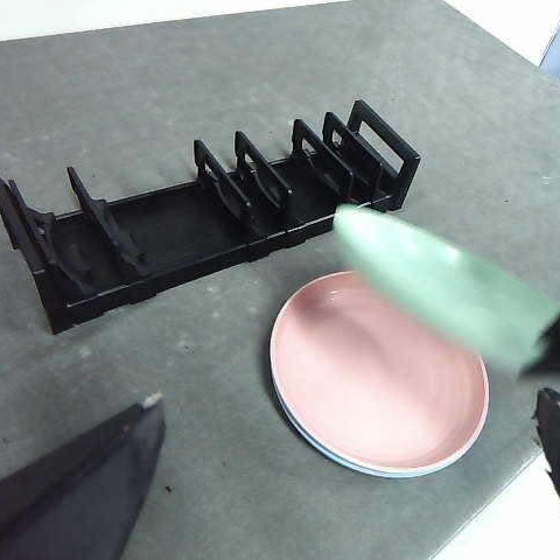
Would the tool's pointing direction hit within 0.04 m of the pale green plate at pixel [442, 271]? Yes or no?
no
How much lateral travel brings the tool tip in line with the pink plate at pixel [393, 399]? Tell me briefly.
About 0.036 m to the right, I think.
how far is the black plate rack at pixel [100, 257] off the gripper centerline, left or right? Answer in a sentence.
It's 0.237 m to the left.
